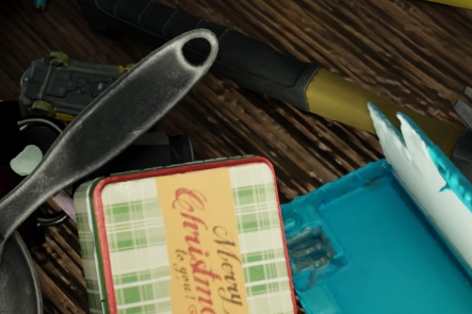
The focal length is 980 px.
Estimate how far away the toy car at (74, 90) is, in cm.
71.1
